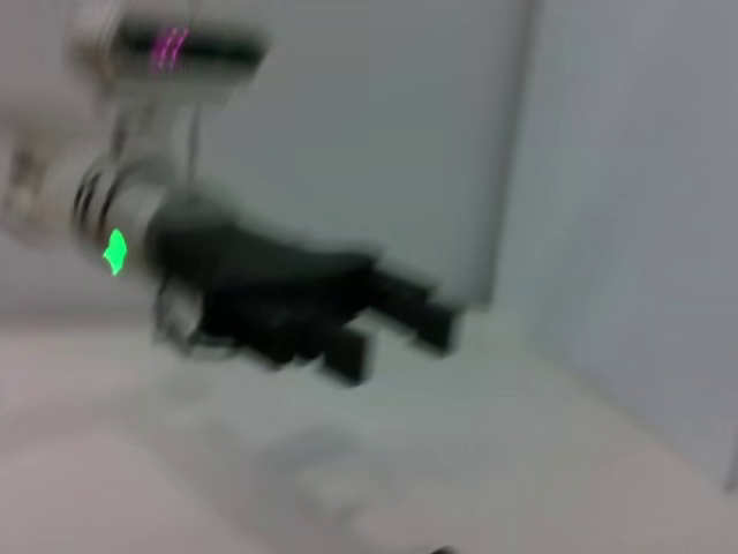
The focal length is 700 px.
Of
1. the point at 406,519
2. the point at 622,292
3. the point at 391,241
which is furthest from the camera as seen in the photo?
the point at 391,241

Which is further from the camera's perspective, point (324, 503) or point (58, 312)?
point (58, 312)

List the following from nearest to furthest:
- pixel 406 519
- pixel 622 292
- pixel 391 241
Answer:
1. pixel 406 519
2. pixel 622 292
3. pixel 391 241

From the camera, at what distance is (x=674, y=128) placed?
57.7 cm

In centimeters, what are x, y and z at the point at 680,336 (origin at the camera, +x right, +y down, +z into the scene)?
(24.8, 4.7, 57.5)

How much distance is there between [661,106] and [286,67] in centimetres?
37.0

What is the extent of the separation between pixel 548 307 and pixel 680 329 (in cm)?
18.9

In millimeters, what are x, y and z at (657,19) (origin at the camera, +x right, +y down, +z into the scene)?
(237, -219, 594)

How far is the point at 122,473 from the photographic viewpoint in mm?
474

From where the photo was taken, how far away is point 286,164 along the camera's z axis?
770 millimetres

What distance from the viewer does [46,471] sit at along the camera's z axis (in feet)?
1.54

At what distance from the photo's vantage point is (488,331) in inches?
29.35

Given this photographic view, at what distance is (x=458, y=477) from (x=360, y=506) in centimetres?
8.0

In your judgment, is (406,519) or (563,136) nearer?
(406,519)

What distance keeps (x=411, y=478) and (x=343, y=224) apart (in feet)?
1.24

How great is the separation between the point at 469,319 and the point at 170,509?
1.370 ft

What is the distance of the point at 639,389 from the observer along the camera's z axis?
0.62m

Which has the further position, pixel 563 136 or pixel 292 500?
pixel 563 136

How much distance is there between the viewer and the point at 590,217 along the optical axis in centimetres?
68.0

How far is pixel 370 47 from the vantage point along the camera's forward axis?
0.75 m

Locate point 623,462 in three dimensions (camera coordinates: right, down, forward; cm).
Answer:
(18.9, 14.0, 53.9)

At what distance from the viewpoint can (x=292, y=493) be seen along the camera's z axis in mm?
471

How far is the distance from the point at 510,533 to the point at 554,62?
0.49 m
